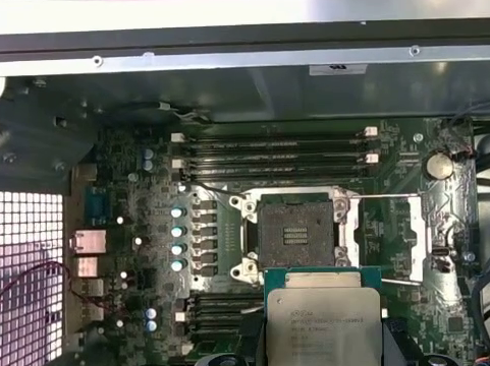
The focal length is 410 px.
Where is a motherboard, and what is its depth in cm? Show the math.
Pixel: (200, 208)
Edge pixels: (74, 248), (477, 241)
Size in the image = √((477 − 74)² + (248 − 241)²) = 403 px
True size ≈ 30.0 cm
Distance = focal length × true size ÷ size in the image = 410 × 30.0 ÷ 403 = 30.5 cm
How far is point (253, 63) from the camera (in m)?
0.175
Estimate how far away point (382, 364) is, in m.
0.154
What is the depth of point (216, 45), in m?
0.175
